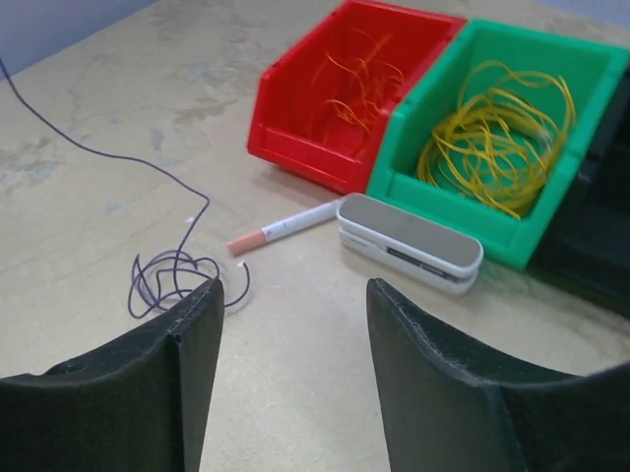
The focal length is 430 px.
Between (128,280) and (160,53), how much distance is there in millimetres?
347

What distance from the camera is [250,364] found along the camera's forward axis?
11.48 inches

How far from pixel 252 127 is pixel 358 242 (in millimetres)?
140

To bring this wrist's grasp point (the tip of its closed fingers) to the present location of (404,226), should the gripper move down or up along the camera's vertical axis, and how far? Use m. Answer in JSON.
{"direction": "up", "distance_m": 0.024}

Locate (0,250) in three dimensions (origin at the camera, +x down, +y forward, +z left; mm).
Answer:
(13, 381, 292)

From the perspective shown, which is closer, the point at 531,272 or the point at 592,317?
the point at 592,317

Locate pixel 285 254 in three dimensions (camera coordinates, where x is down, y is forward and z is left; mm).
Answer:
(15, 342, 24)

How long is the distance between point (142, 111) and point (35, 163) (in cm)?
12.7

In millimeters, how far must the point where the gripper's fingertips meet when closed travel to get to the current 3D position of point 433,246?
162

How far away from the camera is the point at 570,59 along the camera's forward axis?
334 millimetres

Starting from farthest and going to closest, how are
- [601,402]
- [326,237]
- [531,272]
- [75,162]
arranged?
[75,162] → [326,237] → [531,272] → [601,402]

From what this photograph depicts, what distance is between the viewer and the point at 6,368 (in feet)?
1.017

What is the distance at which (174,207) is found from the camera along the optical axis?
0.386 meters

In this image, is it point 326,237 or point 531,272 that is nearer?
point 531,272

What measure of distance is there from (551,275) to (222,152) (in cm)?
30.3

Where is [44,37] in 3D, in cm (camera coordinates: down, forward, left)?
(-29.0, 60.7, 39.5)

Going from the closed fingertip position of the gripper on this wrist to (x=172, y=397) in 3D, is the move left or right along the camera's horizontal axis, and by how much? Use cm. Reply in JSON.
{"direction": "left", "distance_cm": 2.2}

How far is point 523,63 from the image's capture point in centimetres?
35.7

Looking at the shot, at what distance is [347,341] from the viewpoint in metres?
0.294

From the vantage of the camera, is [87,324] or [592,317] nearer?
[592,317]

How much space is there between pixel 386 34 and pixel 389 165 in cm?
16.9

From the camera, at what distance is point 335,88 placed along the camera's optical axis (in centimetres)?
42.2

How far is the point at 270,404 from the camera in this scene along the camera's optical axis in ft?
0.900

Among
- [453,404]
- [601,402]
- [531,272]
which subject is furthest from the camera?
[531,272]

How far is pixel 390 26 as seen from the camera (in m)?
0.401

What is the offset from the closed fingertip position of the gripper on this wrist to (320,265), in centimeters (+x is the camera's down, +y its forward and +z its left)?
(0.5, 18.3, -1.1)

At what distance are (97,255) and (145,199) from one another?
0.068 metres
